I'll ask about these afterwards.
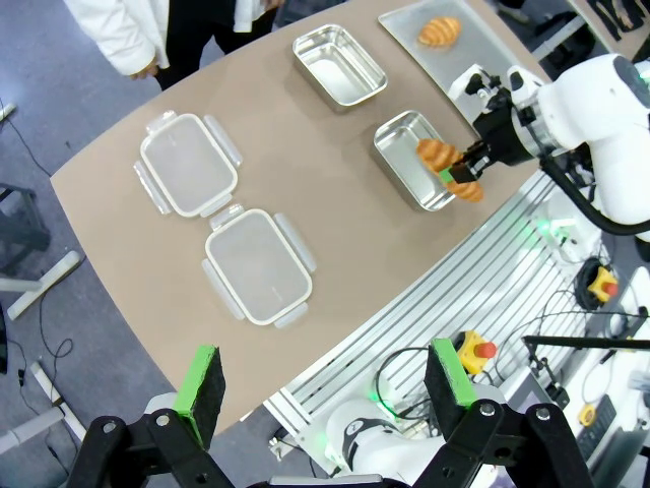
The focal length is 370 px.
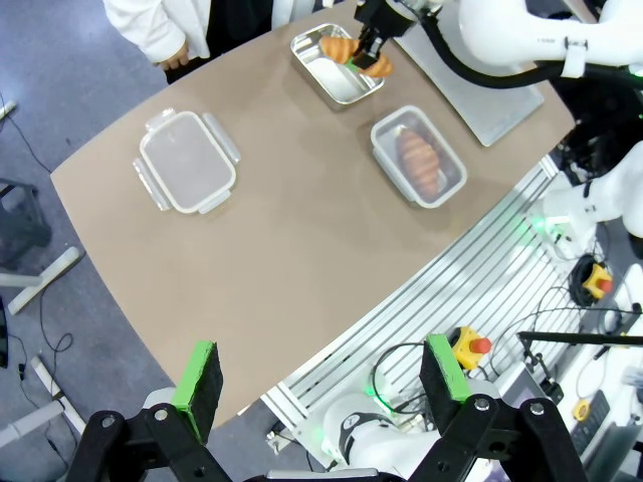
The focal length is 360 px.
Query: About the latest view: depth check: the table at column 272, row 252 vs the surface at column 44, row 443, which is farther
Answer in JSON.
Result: {"result": "surface at column 44, row 443"}
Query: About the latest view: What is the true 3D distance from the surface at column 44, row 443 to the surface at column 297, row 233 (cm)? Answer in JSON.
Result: {"result_cm": 172.2}
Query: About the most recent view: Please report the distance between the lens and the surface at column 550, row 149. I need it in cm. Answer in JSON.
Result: {"result_cm": 80.0}
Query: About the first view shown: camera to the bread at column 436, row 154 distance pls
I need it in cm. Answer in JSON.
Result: {"result_cm": 55.3}
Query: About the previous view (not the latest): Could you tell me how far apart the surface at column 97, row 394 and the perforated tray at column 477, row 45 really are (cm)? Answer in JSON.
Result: {"result_cm": 190.2}
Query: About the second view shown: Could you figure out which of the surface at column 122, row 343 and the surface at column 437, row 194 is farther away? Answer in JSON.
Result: {"result": "surface at column 122, row 343"}
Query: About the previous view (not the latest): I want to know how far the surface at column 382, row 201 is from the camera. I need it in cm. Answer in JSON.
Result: {"result_cm": 69.6}
